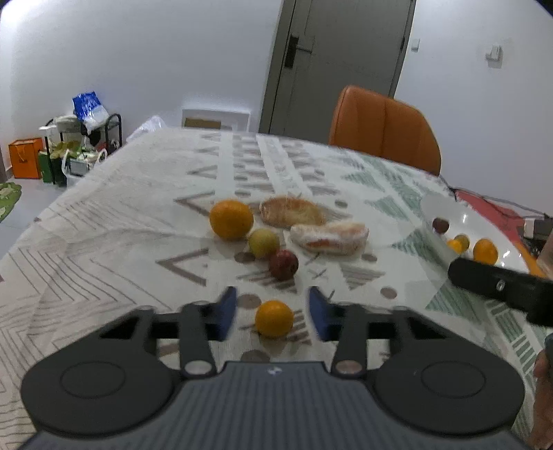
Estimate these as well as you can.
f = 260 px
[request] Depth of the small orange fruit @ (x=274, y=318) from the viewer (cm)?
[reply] roughly 14.9 centimetres
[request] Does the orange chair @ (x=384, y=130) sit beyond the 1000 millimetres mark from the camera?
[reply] no
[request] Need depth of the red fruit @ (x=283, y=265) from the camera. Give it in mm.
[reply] roughly 196 millimetres
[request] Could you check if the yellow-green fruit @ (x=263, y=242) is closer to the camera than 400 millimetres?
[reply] yes
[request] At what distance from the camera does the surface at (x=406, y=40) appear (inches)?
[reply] roughly 48.7 inches
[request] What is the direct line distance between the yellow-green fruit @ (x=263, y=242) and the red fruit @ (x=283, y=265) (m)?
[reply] roughly 0.026 metres
